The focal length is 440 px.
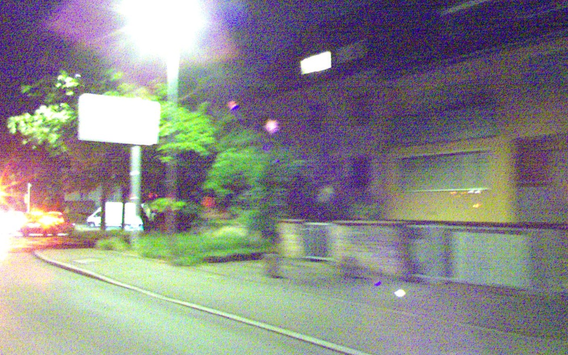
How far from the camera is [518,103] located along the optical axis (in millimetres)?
13384

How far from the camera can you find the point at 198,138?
14092 millimetres

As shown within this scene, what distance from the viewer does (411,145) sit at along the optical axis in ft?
52.7

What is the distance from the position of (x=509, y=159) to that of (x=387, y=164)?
449 centimetres

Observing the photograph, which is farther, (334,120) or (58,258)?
(334,120)

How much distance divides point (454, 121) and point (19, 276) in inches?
521

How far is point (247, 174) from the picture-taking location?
552 inches

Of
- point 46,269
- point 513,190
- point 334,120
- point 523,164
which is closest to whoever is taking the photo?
point 46,269

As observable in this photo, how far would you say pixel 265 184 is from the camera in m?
13.3

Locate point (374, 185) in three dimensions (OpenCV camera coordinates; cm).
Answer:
(386, 33, 1840)

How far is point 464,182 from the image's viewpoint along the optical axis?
1475 centimetres

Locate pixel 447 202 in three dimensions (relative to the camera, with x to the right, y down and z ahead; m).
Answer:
(5.67, 0.86, 14.91)

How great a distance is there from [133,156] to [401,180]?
10.8m

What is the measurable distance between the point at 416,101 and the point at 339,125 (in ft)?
12.7

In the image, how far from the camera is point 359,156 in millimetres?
19151

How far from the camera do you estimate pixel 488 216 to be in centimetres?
1388

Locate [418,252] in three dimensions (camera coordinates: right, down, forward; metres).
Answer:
(3.03, 1.64, 9.62)

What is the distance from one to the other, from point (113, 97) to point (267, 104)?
455 inches

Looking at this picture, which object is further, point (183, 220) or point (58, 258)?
point (183, 220)

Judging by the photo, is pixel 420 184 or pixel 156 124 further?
pixel 420 184

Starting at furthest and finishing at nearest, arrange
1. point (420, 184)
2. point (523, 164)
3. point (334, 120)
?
point (334, 120) > point (420, 184) > point (523, 164)

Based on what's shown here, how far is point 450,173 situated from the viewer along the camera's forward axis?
1513cm

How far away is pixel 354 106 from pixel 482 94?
19.0 feet
